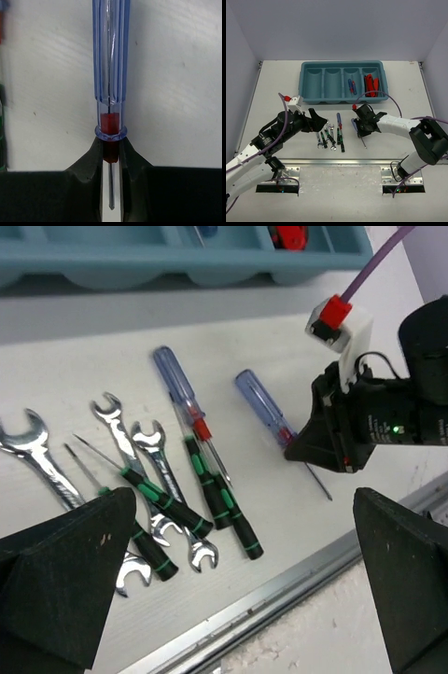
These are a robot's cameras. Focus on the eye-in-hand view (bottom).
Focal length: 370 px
The sideways correction needed to align the end effector with the metal rail located at <264, 613> is 1.3 cm right.
